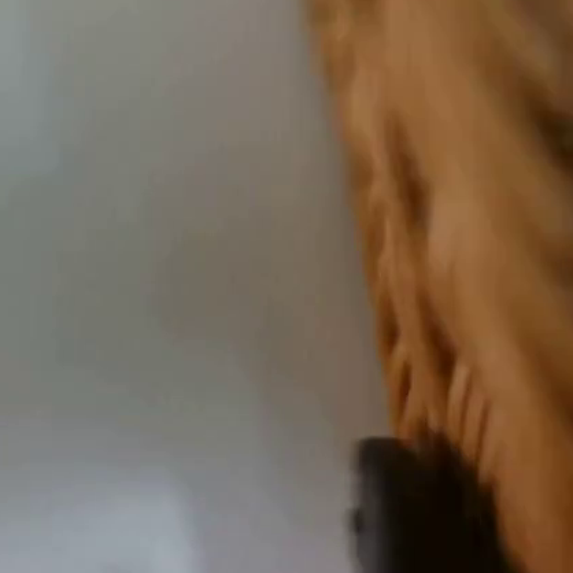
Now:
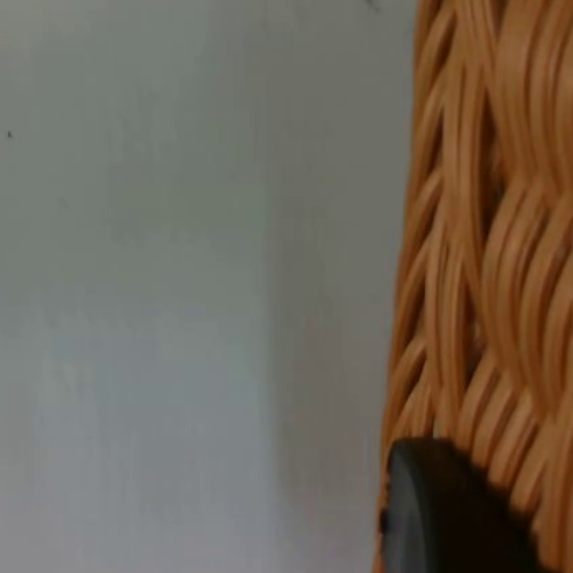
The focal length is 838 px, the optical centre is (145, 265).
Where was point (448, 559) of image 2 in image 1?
on the gripper
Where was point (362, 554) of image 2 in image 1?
out of view
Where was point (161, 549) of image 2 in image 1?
out of view
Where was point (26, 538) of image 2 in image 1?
out of view
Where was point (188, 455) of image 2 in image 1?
out of view
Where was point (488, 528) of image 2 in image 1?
on the gripper
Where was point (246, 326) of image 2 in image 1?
out of view
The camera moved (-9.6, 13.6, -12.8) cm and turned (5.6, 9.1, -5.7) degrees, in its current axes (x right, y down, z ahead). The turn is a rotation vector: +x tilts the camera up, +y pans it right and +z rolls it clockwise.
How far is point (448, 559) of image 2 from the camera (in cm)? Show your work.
Same point in image 1: it moves with the camera, so can't triangulate
Depth ≈ 11.0 cm
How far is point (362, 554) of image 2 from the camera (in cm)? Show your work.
Same point in image 1: out of view, so can't triangulate
Depth ≈ 27.0 cm
